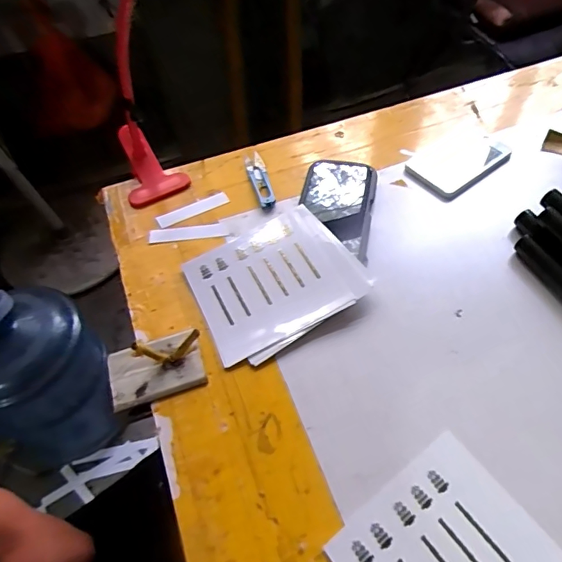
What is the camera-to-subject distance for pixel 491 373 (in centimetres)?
41.5

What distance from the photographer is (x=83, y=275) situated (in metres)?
1.357

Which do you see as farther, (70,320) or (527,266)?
(70,320)

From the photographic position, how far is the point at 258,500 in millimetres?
371

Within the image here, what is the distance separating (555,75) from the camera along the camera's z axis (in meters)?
0.646

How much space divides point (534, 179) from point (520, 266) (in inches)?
5.39

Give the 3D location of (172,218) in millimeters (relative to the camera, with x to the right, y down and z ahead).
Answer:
(-123, -72, 544)

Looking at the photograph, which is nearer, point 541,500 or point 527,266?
point 541,500

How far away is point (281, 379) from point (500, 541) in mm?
202

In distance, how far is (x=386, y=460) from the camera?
380 millimetres

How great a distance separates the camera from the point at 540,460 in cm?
37.3

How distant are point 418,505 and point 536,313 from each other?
0.217 m

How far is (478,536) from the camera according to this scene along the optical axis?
345 millimetres

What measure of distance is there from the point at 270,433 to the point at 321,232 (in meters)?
0.207

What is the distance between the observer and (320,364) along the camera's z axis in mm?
431

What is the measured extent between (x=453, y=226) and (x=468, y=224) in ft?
0.054

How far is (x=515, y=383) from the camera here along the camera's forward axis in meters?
0.410

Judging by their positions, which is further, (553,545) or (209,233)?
(209,233)

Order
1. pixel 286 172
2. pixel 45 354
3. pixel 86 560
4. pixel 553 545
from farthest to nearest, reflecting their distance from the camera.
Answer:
pixel 45 354 → pixel 286 172 → pixel 86 560 → pixel 553 545

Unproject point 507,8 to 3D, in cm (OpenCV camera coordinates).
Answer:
(61.6, -74.1, 120.9)

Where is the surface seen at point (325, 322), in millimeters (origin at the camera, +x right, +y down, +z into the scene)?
(42, 38, 446)

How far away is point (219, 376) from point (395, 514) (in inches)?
7.08

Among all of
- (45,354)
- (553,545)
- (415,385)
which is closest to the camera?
(553,545)
